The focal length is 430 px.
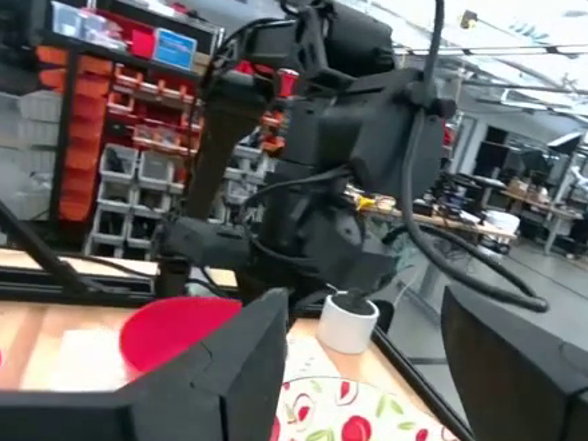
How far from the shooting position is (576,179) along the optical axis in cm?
511.4

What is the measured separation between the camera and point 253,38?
1.492 ft

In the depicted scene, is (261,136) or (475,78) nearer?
(261,136)

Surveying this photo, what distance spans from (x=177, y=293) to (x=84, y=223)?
7.339ft

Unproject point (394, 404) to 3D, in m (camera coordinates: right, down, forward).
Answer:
(0.059, 0.107, 0.247)

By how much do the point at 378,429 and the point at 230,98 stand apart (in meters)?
0.411

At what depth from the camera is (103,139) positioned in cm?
257.6

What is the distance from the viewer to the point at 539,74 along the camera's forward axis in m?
5.025

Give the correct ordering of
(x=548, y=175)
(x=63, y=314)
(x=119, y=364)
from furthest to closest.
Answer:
(x=548, y=175) → (x=63, y=314) → (x=119, y=364)

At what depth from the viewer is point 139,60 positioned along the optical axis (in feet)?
7.753

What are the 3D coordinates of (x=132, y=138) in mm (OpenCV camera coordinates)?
(-901, -461, 2484)

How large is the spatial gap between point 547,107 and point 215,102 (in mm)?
5717

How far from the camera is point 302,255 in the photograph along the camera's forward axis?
0.319 meters

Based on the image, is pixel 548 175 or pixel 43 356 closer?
pixel 43 356

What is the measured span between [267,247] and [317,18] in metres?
0.170

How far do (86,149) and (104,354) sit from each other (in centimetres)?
257.3

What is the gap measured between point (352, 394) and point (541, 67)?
5899 mm

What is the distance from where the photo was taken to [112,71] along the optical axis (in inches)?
97.70

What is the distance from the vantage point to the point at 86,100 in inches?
101.21

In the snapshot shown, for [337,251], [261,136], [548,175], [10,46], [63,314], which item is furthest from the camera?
[548,175]

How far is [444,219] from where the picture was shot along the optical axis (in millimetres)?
2726

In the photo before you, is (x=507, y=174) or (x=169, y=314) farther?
(x=507, y=174)

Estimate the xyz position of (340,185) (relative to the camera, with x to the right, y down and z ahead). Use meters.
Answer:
(0.034, -0.026, 0.314)
